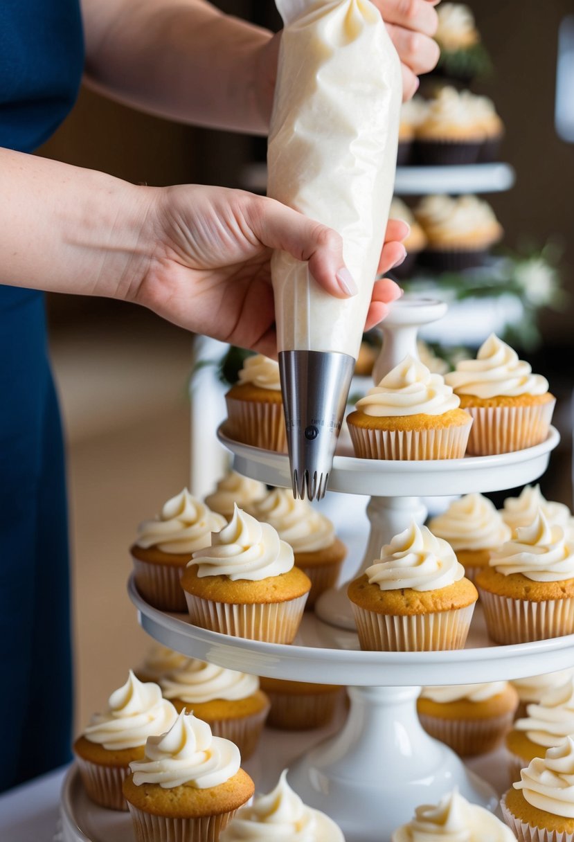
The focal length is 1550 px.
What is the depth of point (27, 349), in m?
1.05
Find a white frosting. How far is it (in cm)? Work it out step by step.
Pixel: (496, 373)
Edges: (446, 374), (545, 378)
Size in pixels = √((545 − 446)² + (378 − 374)²) = 99 px
Physical size ≈ 6.0 cm
Distance from the camera = focal length × physical size / size in pixels = 1550 × 6.0 / 99 = 93.9 cm
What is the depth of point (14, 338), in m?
1.03
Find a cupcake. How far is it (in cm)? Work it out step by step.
Pixel: (120, 739)
Edges: (88, 795), (152, 684)
Size in pixels = √((152 − 88)² + (795 − 684)²) = 128 px
Physical size ≈ 7.3 cm
Distance from the camera = focal length × physical size / size in pixels = 1550 × 7.3 / 128 = 88.4 cm
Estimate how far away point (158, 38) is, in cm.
103.8
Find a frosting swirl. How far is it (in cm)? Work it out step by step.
Pixel: (187, 757)
Edges: (129, 764), (238, 751)
Size in pixels = √((238 − 129)² + (764 − 751)²) = 110 px
Physical size ≈ 5.7 cm
Distance from the camera = focal length × physical size / size in pixels = 1550 × 5.7 / 110 = 80.3 cm
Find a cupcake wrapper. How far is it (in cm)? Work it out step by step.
Pixel: (413, 630)
Edges: (356, 631), (468, 629)
Size in pixels = √((468 − 356)² + (631 − 629)²) = 112 px
Physical size ≈ 6.0 cm
Distance from the camera = focal length × physical size / size in pixels = 1550 × 6.0 / 112 = 83.0 cm
